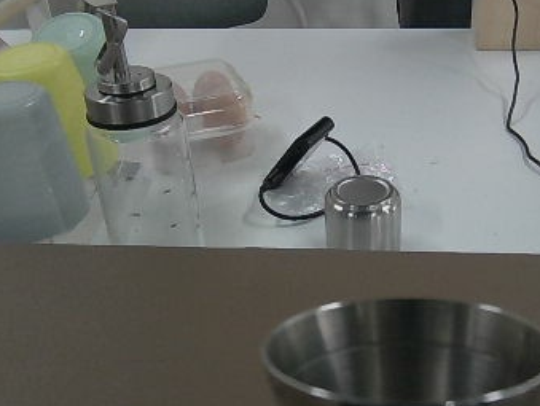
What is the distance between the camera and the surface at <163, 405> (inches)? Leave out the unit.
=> 12.2
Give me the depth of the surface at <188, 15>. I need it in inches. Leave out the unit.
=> 75.0
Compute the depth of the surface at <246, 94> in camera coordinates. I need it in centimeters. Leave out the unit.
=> 70.1
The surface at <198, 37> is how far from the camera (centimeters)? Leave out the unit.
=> 103.6
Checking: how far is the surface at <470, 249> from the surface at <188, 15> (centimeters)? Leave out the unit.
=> 148.0
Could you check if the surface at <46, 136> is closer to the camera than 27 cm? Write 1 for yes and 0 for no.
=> 0
